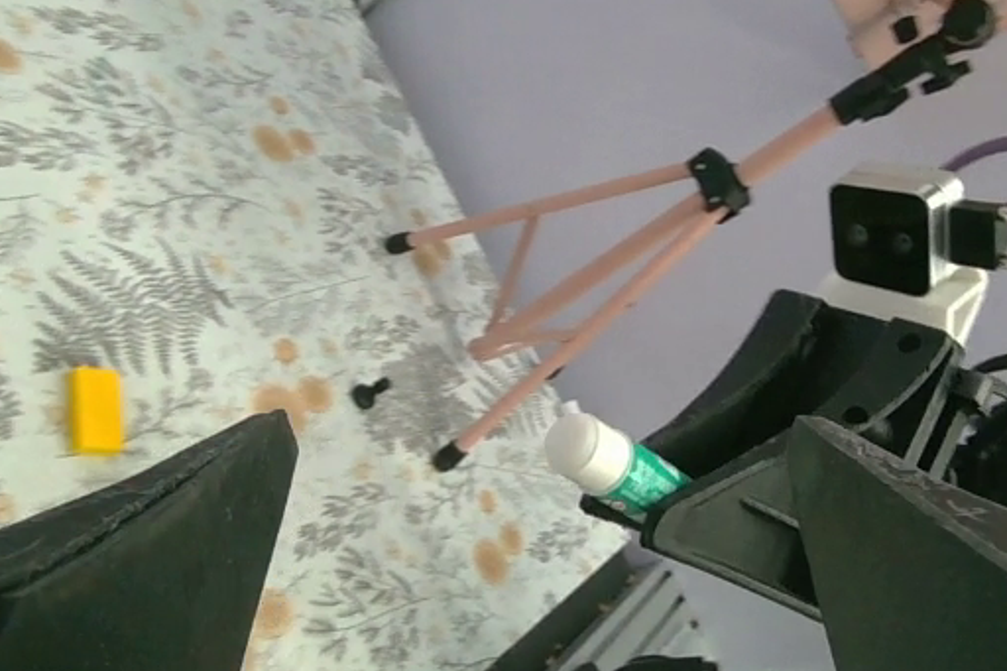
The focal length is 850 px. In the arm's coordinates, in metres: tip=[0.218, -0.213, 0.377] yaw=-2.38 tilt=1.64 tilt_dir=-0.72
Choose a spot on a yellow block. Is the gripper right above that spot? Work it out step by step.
Yellow block: pixel (95, 386)
Spot straight below the gripper: below the image
Gap right in the image: about 0.012 m
Gap up in the image: about 0.230 m
Image right, in the arm's axes = (cos(yaw), sin(yaw)) = (cos(-2.38), sin(-2.38)) = (-0.724, -0.690)
Image up, in the arm's axes = (-sin(yaw), cos(yaw)) = (0.690, -0.724)
Move = gap right * image right + gap up * image up = 0.012 * (-0.724, -0.690) + 0.230 * (0.690, -0.724) = (0.150, -0.175) m
Target = tip + move = (0.218, -0.213) + (0.150, -0.175) = (0.368, -0.388) m
Length of the move = sqrt(0.150^2 + (-0.175)^2) = 0.230 m
Lined up (within 0.02 m)? 0.230 >= 0.02, so no
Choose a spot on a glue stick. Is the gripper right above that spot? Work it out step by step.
Glue stick: pixel (594, 455)
Spot straight below the gripper: below the image
Gap right in the image: about 0.055 m
Gap up in the image: about 0.042 m
Image right, in the arm's axes = (cos(yaw), sin(yaw)) = (cos(-2.38), sin(-2.38)) = (-0.724, -0.690)
Image up, in the arm's axes = (-sin(yaw), cos(yaw)) = (0.690, -0.724)
Move = gap right * image right + gap up * image up = 0.055 * (-0.724, -0.690) + 0.042 * (0.690, -0.724) = (-0.011, -0.068) m
Target = tip + move = (0.218, -0.213) + (-0.011, -0.068) = (0.207, -0.281) m
Length of the move = sqrt((-0.011)^2 + (-0.068)^2) = 0.069 m
Lined up (within 0.02 m)? 0.069 >= 0.02, so no
